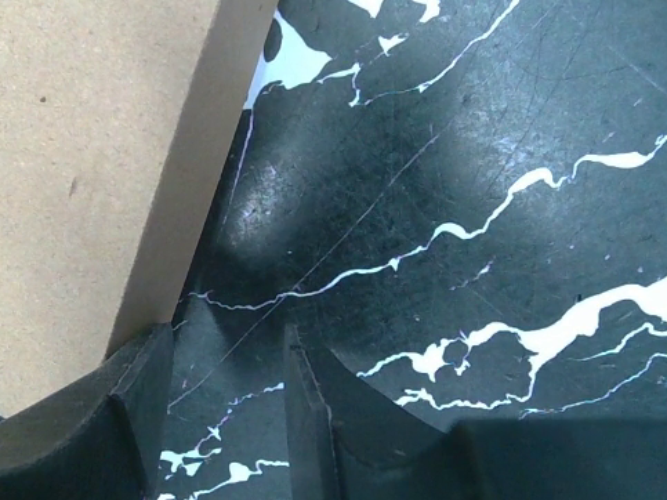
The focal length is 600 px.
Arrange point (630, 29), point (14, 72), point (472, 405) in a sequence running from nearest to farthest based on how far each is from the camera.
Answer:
point (14, 72) < point (630, 29) < point (472, 405)

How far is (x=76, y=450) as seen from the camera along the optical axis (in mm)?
70

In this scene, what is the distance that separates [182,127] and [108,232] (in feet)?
0.081

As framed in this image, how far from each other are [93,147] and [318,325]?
0.084 meters

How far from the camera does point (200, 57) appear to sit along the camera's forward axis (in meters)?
0.102

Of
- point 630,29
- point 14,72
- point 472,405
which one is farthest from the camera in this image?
point 472,405

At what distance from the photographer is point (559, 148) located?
0.150 meters

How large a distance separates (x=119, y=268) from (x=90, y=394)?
0.028 meters

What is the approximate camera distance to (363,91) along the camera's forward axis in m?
0.151

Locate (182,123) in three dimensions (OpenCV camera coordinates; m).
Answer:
(-0.027, -0.023, 0.106)

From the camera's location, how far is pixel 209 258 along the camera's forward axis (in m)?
0.166

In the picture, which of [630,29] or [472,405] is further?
[472,405]

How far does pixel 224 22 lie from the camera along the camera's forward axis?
0.106 m

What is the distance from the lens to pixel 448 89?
0.149 meters

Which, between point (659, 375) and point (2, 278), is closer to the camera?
point (2, 278)

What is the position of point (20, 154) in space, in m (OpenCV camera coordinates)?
(-0.060, -0.018, 0.108)

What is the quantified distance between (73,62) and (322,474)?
81 millimetres

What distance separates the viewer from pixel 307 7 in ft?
0.484

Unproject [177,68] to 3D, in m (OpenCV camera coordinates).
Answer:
(-0.027, -0.032, 0.102)

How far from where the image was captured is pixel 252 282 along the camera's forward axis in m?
0.167

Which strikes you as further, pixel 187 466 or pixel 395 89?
pixel 187 466

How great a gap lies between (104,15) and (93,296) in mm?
52
